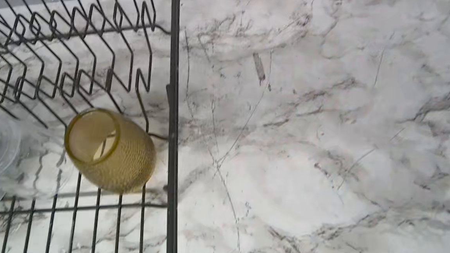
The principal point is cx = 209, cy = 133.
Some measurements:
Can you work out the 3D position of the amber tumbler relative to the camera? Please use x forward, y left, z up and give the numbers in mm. (217, 77, -19)
